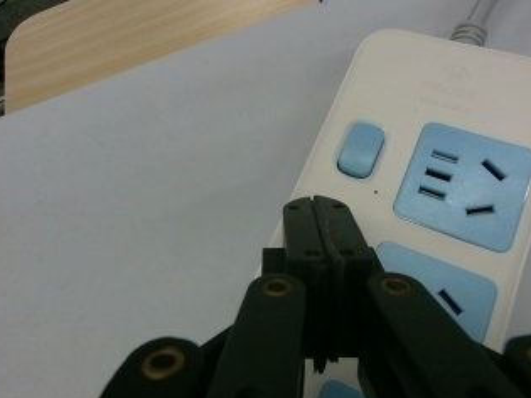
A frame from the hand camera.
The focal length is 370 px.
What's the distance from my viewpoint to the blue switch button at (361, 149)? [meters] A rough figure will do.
0.12 meters from the camera.
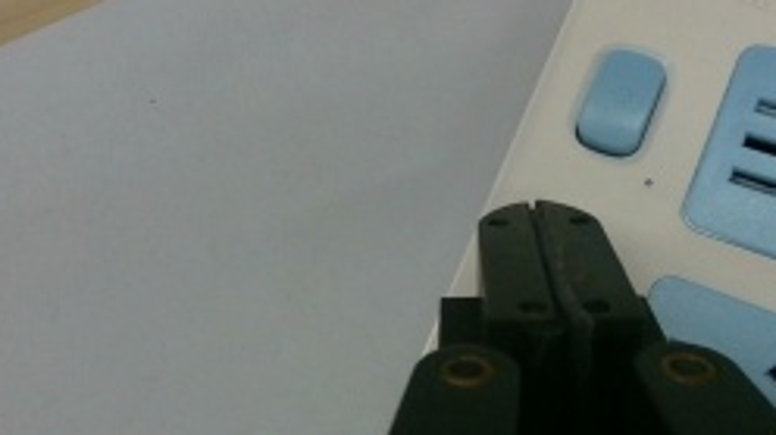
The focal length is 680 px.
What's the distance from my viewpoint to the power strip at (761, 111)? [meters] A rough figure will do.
0.11 meters from the camera.
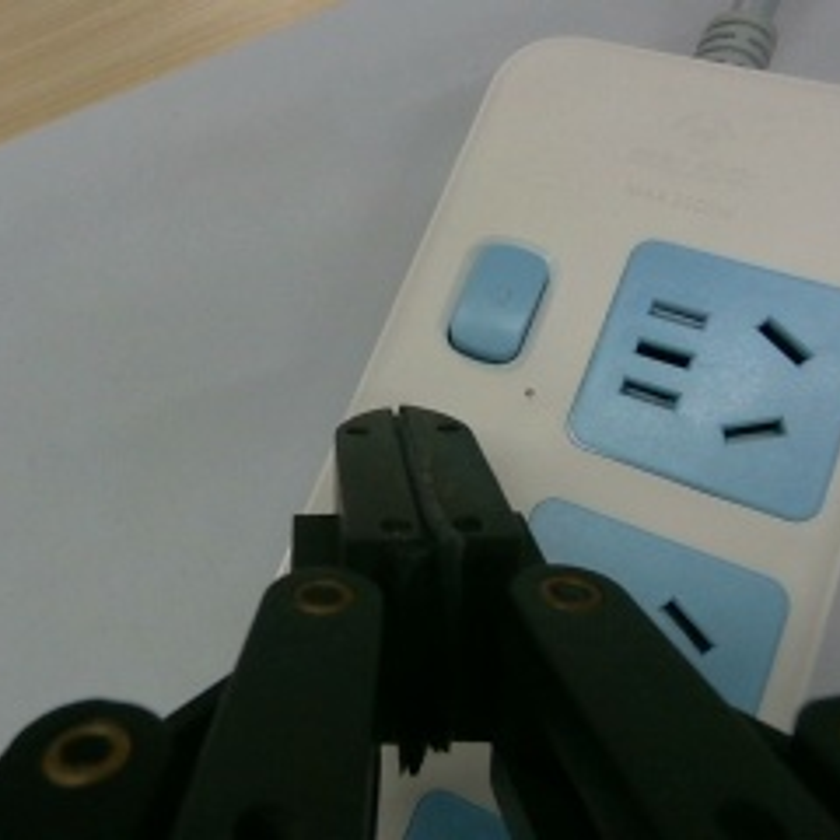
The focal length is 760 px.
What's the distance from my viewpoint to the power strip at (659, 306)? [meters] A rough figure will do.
0.11 meters from the camera.
